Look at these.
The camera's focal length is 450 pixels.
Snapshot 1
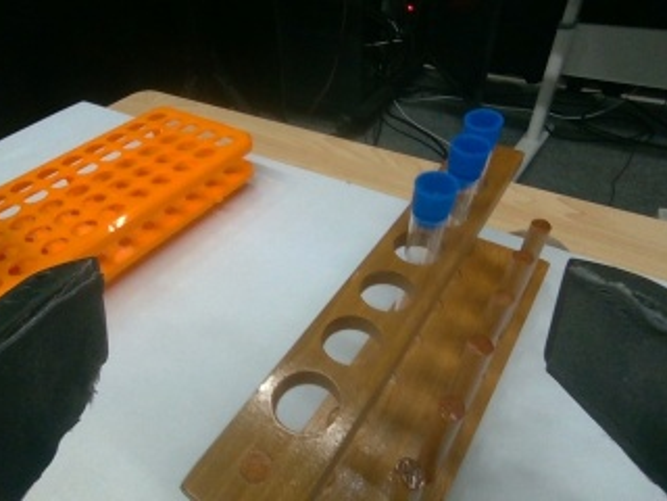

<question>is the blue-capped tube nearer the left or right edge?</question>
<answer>Right</answer>
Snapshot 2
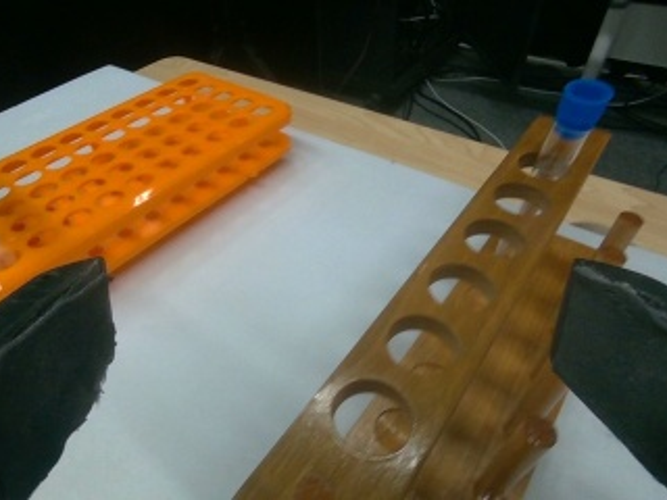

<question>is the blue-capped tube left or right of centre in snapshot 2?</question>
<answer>Right</answer>
